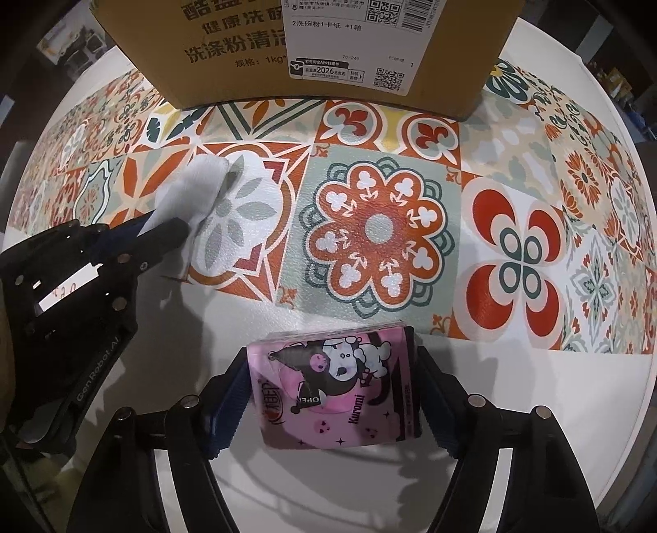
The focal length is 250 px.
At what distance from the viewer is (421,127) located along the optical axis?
133 millimetres

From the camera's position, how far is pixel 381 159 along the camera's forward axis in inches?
5.20

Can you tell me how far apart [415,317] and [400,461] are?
8.4 centimetres

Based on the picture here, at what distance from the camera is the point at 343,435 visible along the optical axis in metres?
0.09

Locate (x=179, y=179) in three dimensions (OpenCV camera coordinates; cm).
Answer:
(-9.3, -6.3, 12.4)

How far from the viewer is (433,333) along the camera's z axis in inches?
4.72

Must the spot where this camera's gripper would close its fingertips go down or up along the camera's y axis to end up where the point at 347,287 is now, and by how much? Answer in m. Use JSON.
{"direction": "up", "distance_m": 0.034}

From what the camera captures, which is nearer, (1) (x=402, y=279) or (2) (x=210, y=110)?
(1) (x=402, y=279)

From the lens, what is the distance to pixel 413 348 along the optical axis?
9.6cm

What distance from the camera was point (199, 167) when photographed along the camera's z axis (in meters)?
0.13

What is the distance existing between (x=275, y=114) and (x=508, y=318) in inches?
7.65

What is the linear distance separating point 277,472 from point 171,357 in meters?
0.10

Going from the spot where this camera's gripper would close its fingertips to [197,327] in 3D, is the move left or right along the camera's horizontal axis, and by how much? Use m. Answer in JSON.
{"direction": "left", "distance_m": 0.078}

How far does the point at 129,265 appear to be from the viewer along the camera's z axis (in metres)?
0.09

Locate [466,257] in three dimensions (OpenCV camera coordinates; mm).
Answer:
(72, -14, 123)

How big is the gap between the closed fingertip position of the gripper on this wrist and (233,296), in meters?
0.06

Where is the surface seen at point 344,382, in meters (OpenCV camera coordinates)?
(0.005, 0.039, 0.095)

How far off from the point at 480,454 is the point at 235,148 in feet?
0.63

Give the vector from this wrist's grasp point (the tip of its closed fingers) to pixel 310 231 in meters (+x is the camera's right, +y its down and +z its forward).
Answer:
(-0.012, -0.063, 0.001)

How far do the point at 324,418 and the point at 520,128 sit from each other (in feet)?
0.77

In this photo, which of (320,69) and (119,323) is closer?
(119,323)

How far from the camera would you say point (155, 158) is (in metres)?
0.15

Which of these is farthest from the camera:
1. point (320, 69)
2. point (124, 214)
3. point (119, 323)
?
point (124, 214)

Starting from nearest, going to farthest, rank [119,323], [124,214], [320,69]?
[119,323]
[320,69]
[124,214]

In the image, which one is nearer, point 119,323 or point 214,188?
point 119,323

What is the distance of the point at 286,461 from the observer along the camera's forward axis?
11.7 cm

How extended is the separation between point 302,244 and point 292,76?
0.11 metres
